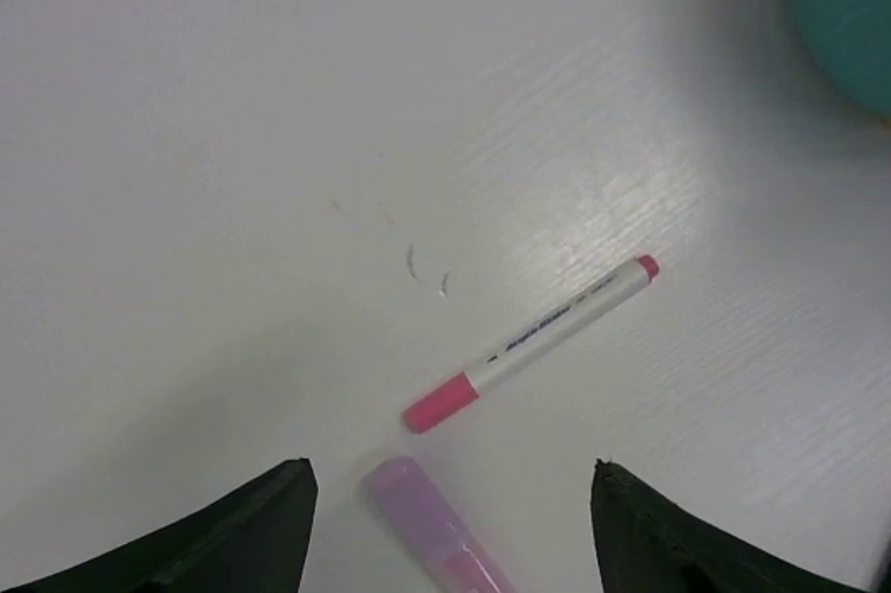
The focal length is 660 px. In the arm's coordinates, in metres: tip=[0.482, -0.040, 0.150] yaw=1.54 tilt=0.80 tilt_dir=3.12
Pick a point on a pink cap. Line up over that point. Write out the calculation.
Pink cap: at (457, 393)
Spot straight below the gripper: (461, 416)
Error right in the picture ≈ -0.001 m
Error up in the picture ≈ 0.011 m
Picture right, in the arm's axes = (cos(yaw), sin(yaw)) = (cos(1.54), sin(1.54)) = (0.031, 1.000)
Picture up, in the arm's axes = (-sin(yaw), cos(yaw)) = (-1.000, 0.031)
Move = error right × picture right + error up × picture up = -0.001 × (0.031, 1.000) + 0.011 × (-1.000, 0.031) = (-0.011, -0.001) m
Goal = tip + move = (0.482, -0.040) + (-0.011, -0.001) = (0.471, -0.041) m
Length of the move = √((-0.011)² + (-0.001)²) = 0.011 m
Lined up before the move (within 0.02 m)? 0.011 < 0.02, so yes
